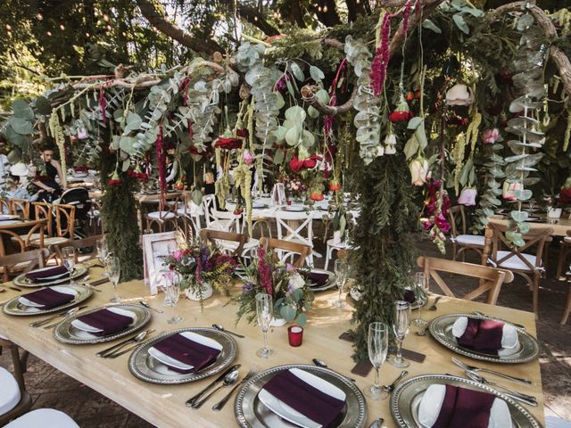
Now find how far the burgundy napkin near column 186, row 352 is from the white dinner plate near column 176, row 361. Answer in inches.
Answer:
1.7in
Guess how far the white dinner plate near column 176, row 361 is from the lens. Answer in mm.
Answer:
1184mm
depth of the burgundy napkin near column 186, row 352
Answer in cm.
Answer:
121.9cm
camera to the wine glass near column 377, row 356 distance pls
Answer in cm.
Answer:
109.1cm
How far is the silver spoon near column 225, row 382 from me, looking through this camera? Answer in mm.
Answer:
1130mm
